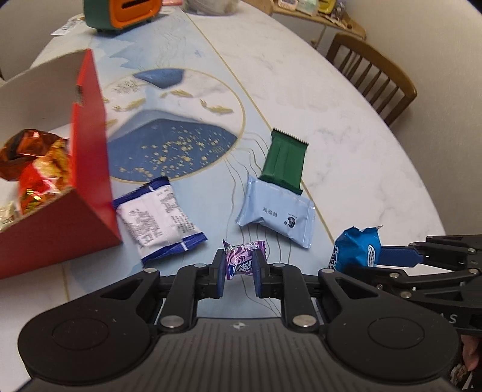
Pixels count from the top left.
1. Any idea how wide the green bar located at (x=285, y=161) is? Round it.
5 centimetres.
